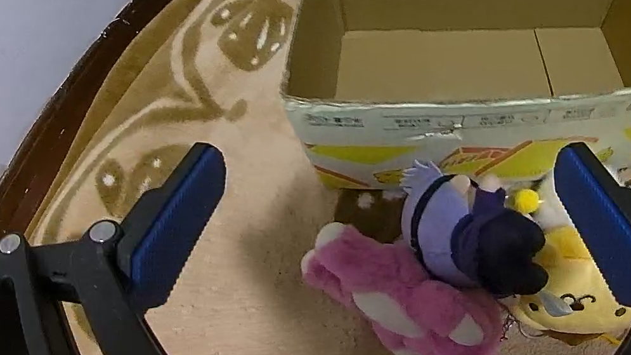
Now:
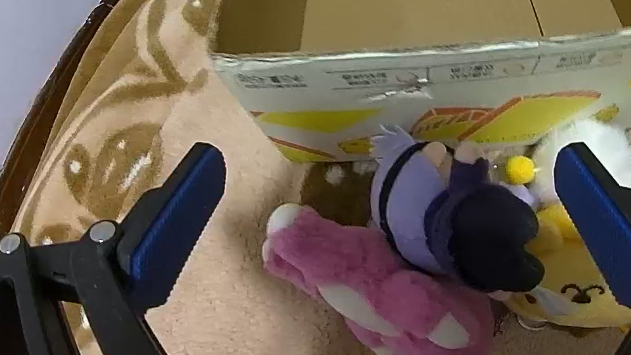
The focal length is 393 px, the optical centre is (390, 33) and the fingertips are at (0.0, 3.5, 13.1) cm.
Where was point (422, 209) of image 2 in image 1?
[449, 229]
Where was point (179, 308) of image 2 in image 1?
[213, 315]
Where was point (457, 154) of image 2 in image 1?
[481, 184]
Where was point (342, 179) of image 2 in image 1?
[372, 204]
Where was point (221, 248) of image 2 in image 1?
[259, 262]
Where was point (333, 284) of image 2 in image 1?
[369, 291]
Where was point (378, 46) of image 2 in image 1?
[426, 98]
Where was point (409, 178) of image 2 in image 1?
[438, 204]
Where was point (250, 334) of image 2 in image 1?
[282, 339]
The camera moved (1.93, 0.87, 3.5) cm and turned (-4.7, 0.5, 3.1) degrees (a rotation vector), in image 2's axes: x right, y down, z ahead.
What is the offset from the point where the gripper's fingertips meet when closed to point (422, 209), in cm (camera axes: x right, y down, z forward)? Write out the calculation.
In image 1: (449, 229)
Lens distortion: too large to triangulate
Depth by eye: about 14.6 cm
Right of the camera: about 1.3 cm
Down from the camera: about 7.1 cm
From the fingertips = (right, down, depth) - fingertips = (1.3, 7.1, 14.6) - (0.0, 3.5, 13.1) = (1.3, 3.6, 1.5) cm
Between the fingers? no
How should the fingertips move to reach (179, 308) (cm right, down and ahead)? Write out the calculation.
In image 1: (213, 315)
Lens distortion: too large to triangulate
Depth by eye: about 16.5 cm
Right of the camera: about -12.6 cm
Down from the camera: about 16.4 cm
From the fingertips = (right, down, depth) - fingertips = (-12.6, 16.4, 16.5) - (0.0, 3.5, 13.1) = (-12.6, 12.9, 3.4) cm
Between the fingers? no
